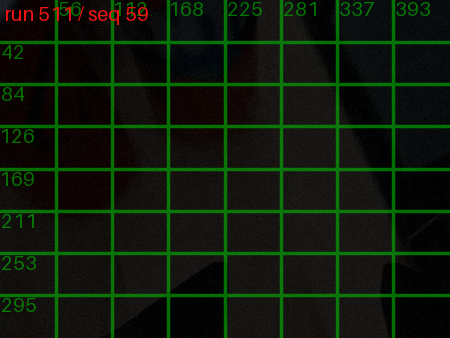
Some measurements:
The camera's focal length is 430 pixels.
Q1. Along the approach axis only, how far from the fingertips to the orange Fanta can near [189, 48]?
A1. 9.9 cm more.

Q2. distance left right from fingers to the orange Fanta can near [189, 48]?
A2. Looks like 4.4 cm left.

